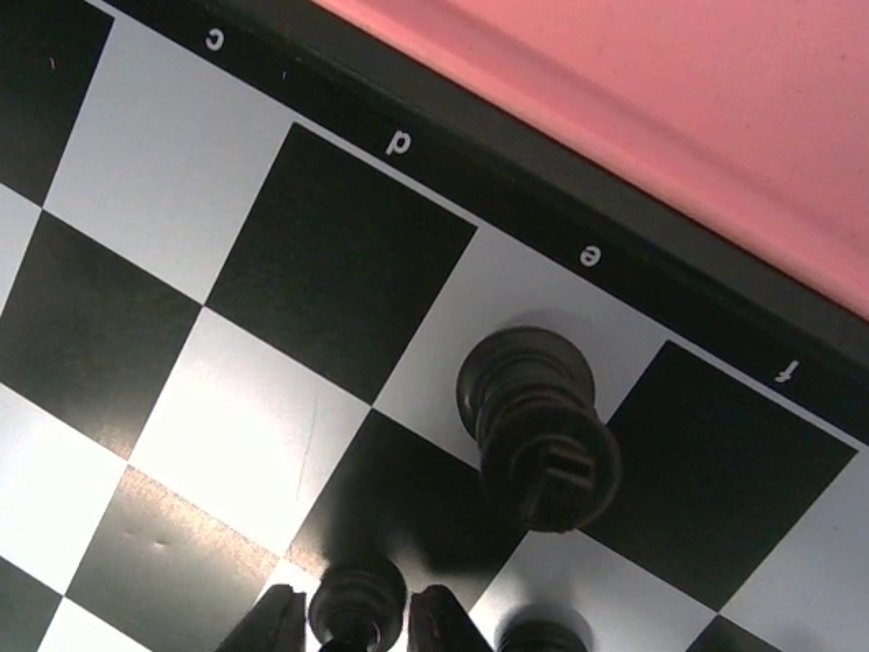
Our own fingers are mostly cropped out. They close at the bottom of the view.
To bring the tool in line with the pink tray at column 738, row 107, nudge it right.
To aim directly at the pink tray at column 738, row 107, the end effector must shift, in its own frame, up.
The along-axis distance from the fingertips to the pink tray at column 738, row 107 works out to 0.04 m.
